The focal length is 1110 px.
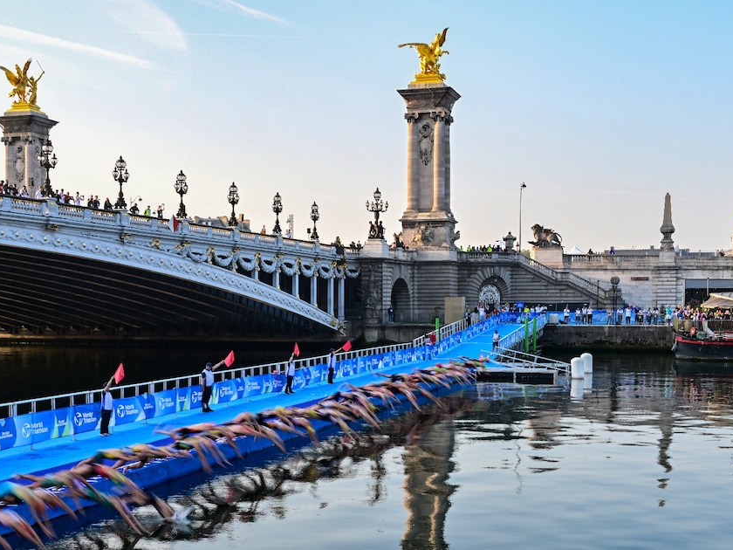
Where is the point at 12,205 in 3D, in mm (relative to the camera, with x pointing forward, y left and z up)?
(54769, 17601, 3453)

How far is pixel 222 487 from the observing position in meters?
30.0

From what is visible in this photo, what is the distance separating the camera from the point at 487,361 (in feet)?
215

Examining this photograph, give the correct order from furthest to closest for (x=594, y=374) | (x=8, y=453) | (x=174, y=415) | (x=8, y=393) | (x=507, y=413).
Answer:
(x=594, y=374) > (x=8, y=393) > (x=507, y=413) > (x=174, y=415) > (x=8, y=453)

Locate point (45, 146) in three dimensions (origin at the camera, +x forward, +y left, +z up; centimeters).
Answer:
(6238, 1814, 729)

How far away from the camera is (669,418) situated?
152ft

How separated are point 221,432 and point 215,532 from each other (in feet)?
27.6

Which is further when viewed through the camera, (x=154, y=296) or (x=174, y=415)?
(x=154, y=296)

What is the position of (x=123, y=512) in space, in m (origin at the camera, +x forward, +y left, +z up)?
(25.68, 5.64, -5.53)

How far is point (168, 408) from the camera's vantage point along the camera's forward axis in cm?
3752

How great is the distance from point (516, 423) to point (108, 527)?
885 inches

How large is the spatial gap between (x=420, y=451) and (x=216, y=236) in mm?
37976

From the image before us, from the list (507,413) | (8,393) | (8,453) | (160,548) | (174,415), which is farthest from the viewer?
(8,393)

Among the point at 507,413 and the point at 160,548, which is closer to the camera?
the point at 160,548

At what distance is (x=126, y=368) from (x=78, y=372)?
11.1 feet

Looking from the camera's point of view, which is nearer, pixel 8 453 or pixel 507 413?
pixel 8 453

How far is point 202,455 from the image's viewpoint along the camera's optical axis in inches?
1237

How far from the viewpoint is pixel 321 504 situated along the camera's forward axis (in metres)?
28.4

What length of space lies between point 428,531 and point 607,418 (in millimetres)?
22560

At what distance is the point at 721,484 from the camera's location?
1231 inches

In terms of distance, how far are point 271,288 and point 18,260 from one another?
795 inches

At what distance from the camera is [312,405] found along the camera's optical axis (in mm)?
41577

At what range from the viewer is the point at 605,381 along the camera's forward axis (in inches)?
2485
